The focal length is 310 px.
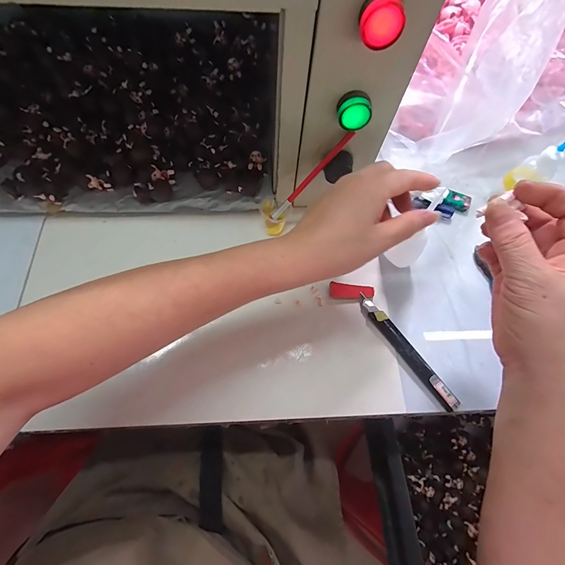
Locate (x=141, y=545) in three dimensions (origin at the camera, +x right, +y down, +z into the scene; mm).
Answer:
(-112, 209, 250)

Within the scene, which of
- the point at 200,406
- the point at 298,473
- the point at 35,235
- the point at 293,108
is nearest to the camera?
the point at 293,108

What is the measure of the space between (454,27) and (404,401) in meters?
0.56

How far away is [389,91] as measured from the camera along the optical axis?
0.26 m

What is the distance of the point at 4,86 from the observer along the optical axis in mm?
387

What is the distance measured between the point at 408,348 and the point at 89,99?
1.598 ft

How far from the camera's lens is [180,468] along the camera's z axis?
0.36 m

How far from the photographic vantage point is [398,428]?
0.57 meters

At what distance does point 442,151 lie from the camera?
0.38 m

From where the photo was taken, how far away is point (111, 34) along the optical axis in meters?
0.40

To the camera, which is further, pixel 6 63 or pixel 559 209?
pixel 6 63

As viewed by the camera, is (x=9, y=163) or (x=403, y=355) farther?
(x=9, y=163)

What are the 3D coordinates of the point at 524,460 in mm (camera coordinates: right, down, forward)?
(163, 120, 212)

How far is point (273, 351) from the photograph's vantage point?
1.107ft

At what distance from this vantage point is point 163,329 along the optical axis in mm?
202

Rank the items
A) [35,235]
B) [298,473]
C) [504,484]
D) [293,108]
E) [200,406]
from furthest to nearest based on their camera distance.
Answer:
[298,473] → [35,235] → [200,406] → [293,108] → [504,484]

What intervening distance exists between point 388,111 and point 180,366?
31.0 cm

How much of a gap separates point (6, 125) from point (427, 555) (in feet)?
2.69

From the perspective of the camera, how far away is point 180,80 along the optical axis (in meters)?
0.43

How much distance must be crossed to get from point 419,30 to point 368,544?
0.87 m

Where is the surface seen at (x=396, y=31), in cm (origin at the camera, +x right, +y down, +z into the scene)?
(7.5, -16.5, 20.6)

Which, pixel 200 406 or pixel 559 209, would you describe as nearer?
pixel 559 209

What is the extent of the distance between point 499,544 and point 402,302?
0.697ft
